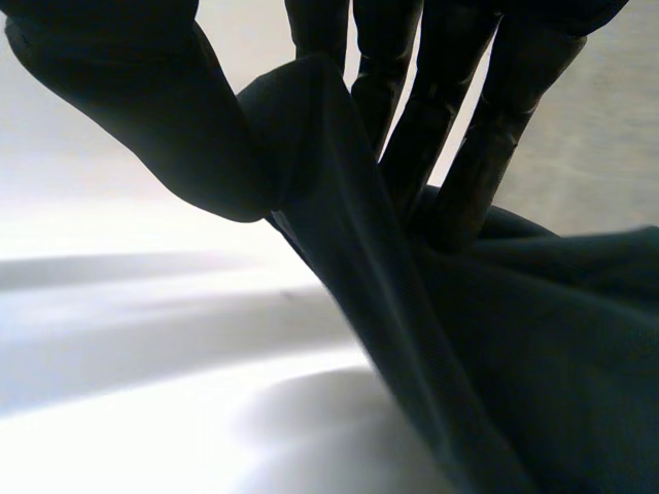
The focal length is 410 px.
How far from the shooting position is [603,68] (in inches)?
25.37

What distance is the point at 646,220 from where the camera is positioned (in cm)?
60.6

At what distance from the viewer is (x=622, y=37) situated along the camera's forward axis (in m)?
0.621

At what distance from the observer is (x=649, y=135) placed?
597 mm

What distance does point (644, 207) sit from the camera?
0.609 metres

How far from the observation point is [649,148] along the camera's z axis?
59.8 cm

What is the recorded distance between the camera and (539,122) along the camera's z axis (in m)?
0.744

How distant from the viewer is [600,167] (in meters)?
0.657

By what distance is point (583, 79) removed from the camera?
2.208ft
